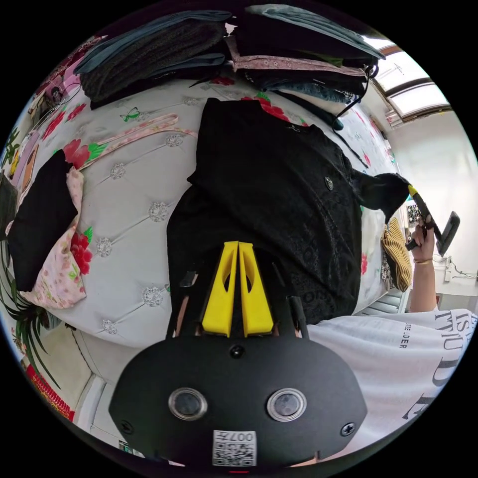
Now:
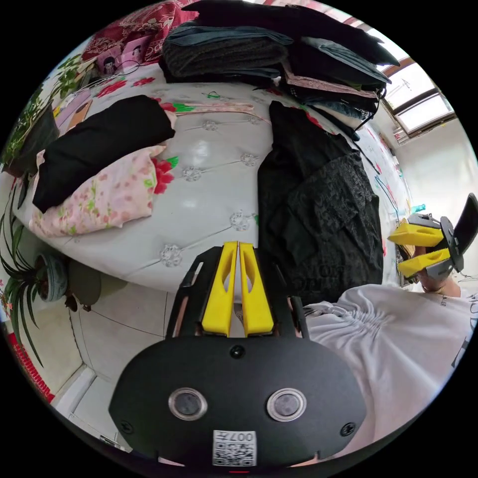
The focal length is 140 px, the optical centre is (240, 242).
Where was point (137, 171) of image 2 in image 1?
[60, 269]
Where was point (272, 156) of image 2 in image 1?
[185, 201]
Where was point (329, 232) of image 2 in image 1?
hidden
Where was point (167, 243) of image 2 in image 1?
[103, 318]
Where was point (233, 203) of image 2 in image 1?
[144, 276]
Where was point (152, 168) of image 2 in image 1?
[70, 258]
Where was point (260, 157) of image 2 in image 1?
[173, 202]
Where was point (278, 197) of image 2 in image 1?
[194, 259]
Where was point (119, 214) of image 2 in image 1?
[66, 301]
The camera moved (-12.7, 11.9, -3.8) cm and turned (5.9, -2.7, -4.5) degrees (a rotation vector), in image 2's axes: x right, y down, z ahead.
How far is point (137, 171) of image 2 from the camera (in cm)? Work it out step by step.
Match in image 1: (60, 269)
Lens distortion: too large to triangulate
Estimated depth ≈ 13.8 cm
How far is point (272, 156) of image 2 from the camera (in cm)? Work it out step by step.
Match in image 1: (185, 201)
Lens distortion: too large to triangulate
Estimated depth ≈ 23.1 cm
